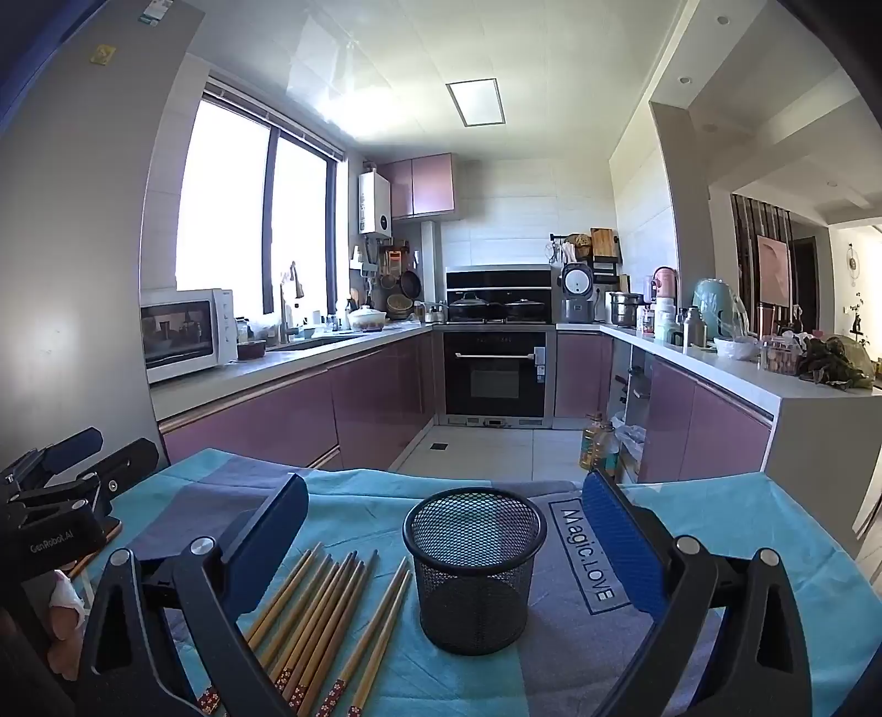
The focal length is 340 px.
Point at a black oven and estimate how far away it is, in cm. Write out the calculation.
Location: (494, 372)
Edge pixels: (445, 373), (545, 375)
Size in pixels = √((545 - 445)² + (375 - 373)²) = 100 px
Real size ≈ 73.9 cm
Depth = focal length · real size / size in pixels = 340 · 73.9 / 100 = 251.3 cm
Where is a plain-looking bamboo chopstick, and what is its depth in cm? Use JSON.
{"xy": [372, 668], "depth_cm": 15.7}
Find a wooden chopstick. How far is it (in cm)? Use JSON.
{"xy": [326, 663], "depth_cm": 15.5}
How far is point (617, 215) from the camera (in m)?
2.357
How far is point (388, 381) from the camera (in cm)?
177.8
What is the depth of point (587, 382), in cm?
227.2
